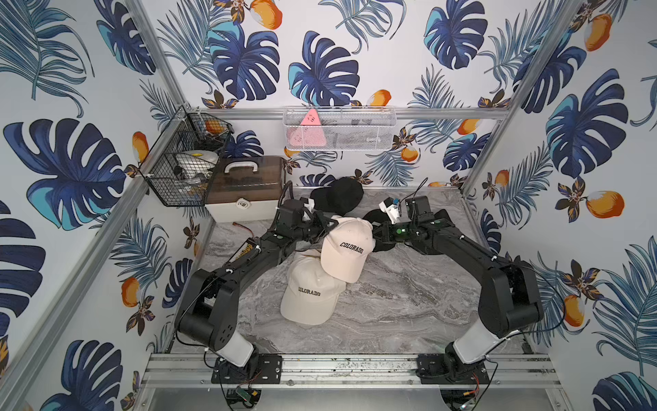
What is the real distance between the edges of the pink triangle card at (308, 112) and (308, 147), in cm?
11.9
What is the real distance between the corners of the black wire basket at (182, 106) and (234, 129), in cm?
19.3
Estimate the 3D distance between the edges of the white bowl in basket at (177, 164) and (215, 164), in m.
0.123
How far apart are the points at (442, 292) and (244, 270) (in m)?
0.718
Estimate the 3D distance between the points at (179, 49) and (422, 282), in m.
1.122
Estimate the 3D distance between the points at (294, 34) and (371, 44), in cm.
23.5
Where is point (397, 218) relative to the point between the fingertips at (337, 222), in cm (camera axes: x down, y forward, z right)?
-1.6, -3.3, 19.1
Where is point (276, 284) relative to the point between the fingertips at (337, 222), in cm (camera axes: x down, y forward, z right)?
22.6, 8.3, -22.2
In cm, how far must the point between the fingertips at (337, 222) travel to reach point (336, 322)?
33.2
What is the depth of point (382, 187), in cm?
128.5
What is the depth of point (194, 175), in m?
0.859
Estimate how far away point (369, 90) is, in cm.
90.2
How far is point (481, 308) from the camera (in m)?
0.508
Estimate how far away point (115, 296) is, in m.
0.657
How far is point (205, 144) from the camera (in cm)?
92.4
